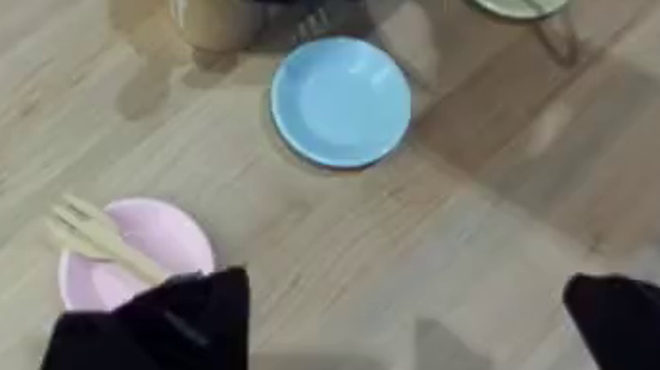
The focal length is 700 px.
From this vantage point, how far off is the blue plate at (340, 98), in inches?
roughly 15.7 in

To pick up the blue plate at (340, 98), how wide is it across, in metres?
roughly 0.077 m

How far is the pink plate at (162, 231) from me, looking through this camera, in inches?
roughly 14.5 in

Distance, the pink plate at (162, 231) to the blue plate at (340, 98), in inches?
roughly 5.0 in

